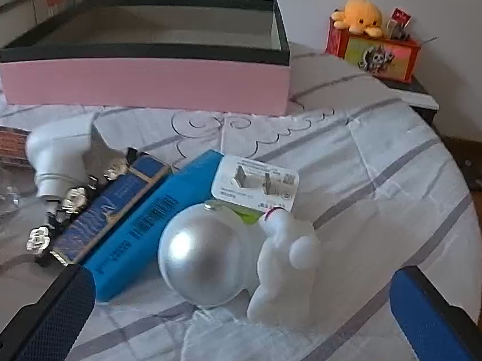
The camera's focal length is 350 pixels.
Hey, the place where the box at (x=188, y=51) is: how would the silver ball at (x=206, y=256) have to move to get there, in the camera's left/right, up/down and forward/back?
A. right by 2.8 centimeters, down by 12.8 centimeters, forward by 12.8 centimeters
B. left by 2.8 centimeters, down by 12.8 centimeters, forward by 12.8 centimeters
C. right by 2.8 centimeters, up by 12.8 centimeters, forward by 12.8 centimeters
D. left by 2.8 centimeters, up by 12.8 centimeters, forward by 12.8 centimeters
D. left by 2.8 centimeters, up by 12.8 centimeters, forward by 12.8 centimeters
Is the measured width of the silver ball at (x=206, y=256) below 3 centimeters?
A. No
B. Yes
A. No
